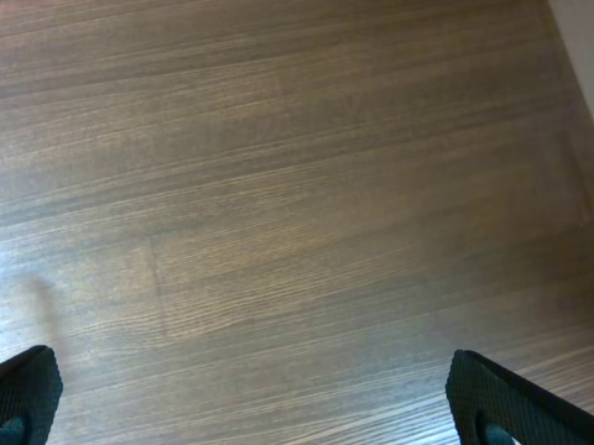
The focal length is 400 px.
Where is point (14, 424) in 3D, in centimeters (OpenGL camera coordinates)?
(-5.7, -4.1, -7.5)

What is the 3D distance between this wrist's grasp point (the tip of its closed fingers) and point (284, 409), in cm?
32.1

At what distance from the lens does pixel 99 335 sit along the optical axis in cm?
36.3

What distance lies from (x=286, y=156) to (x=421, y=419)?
28.9 cm

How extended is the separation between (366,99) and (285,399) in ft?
1.028

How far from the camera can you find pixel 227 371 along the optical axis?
377 millimetres

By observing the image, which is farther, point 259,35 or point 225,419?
point 259,35

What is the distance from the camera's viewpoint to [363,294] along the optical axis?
40.5cm

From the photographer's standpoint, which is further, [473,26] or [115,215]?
[473,26]

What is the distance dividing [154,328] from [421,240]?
0.278m

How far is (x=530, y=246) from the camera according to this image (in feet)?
1.436

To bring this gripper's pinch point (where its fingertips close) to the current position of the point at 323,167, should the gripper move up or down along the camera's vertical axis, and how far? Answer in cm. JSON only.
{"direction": "up", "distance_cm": 9.1}

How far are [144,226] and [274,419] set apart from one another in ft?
0.731

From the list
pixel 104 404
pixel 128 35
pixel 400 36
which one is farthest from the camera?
pixel 400 36

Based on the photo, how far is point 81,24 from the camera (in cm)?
39.2

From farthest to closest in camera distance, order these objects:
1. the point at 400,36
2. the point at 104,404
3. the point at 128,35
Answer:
the point at 400,36, the point at 128,35, the point at 104,404

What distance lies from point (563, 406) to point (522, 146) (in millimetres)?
440

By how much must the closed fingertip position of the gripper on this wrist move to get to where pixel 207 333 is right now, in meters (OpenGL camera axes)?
(-0.076, -0.072, -0.284)

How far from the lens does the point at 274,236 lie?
1.307 ft

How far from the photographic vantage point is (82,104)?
15.11 inches

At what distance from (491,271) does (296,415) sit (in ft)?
0.798

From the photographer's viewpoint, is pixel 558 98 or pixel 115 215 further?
pixel 558 98

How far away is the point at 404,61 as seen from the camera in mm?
441

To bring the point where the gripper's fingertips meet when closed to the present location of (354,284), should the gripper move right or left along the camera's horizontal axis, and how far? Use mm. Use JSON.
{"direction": "right", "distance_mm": 66}

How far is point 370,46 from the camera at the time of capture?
43.7 centimetres

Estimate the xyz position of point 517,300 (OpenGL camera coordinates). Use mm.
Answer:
(221, -79, -429)

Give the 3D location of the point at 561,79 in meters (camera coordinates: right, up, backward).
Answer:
(0.286, 0.156, -0.466)
